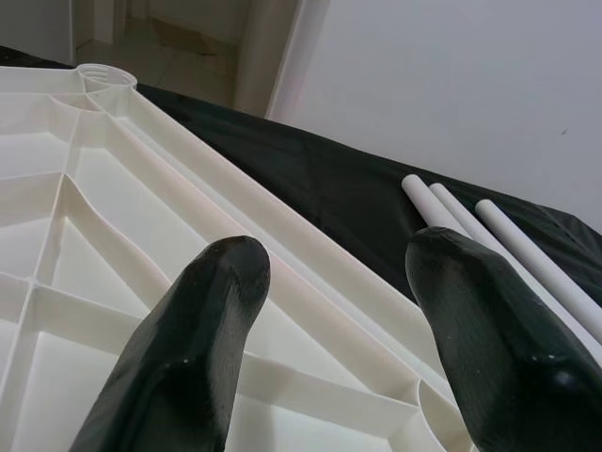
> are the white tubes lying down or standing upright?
Lying down
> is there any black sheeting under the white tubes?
Yes, there is
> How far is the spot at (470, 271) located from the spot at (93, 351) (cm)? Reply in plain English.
It's about 14.1 centimeters.
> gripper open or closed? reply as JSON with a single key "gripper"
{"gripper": "open"}
